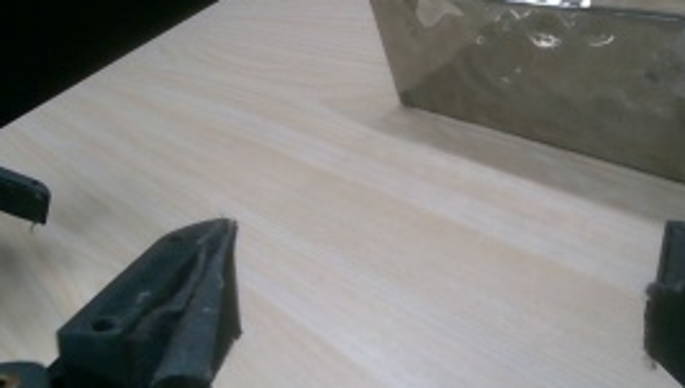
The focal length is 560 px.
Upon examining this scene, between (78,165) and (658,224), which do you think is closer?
(658,224)

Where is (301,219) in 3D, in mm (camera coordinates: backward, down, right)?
(-294, 14, -21)

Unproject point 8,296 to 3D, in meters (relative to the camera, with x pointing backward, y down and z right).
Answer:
(-0.323, 0.057, -0.183)

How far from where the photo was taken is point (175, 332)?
7.5 centimetres

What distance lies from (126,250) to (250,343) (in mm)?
117

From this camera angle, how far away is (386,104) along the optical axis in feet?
1.157

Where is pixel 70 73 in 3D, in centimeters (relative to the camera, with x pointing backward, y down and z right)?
(-105.6, -21.7, -48.7)

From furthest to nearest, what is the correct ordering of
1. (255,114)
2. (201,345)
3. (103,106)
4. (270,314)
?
1. (103,106)
2. (255,114)
3. (270,314)
4. (201,345)

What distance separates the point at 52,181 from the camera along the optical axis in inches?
16.12

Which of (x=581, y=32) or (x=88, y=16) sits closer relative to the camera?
(x=581, y=32)

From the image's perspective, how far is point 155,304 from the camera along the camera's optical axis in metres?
0.073

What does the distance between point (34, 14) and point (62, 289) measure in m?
0.849

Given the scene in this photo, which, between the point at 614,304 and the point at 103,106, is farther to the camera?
the point at 103,106

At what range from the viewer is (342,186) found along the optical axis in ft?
0.998

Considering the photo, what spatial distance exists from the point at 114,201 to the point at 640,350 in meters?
0.309

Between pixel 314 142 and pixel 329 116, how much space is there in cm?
2.6

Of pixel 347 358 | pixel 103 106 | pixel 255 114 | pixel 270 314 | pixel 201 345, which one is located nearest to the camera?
pixel 201 345

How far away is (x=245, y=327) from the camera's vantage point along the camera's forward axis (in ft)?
0.820

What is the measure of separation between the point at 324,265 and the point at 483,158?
0.099 metres

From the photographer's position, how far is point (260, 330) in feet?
0.808

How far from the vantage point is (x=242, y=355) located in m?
0.239

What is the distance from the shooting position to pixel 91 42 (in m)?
1.068

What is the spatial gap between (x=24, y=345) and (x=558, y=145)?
0.926 ft
